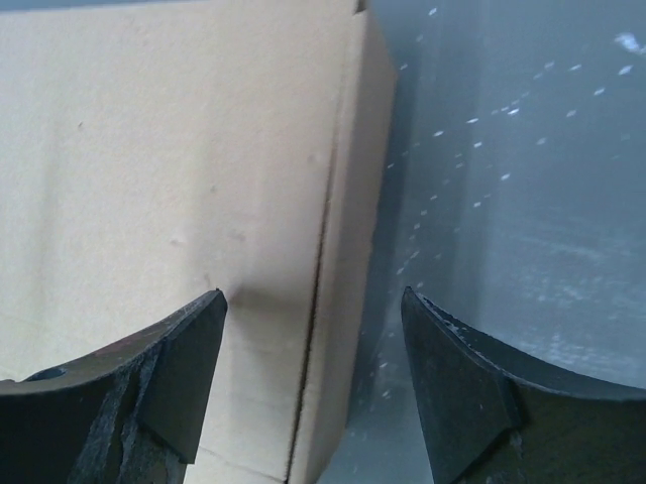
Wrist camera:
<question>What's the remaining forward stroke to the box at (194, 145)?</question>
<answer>5.4 cm</answer>
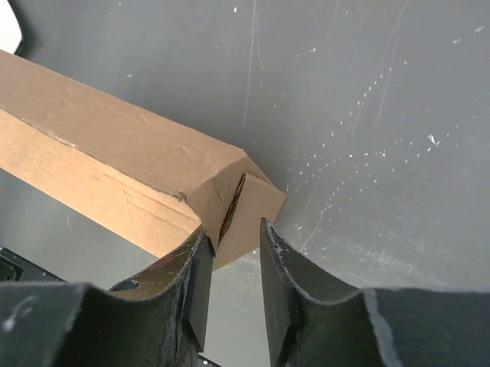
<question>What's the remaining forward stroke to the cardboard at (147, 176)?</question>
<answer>1.9 cm</answer>
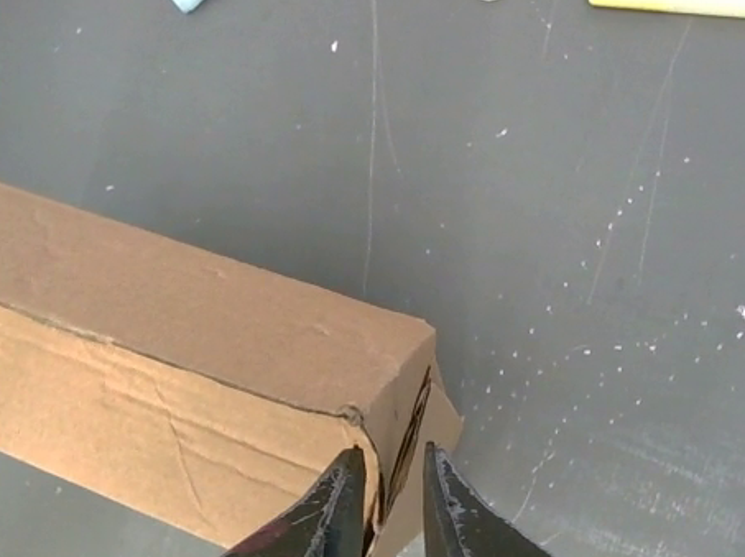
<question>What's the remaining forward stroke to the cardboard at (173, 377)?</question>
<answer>2.7 cm</answer>
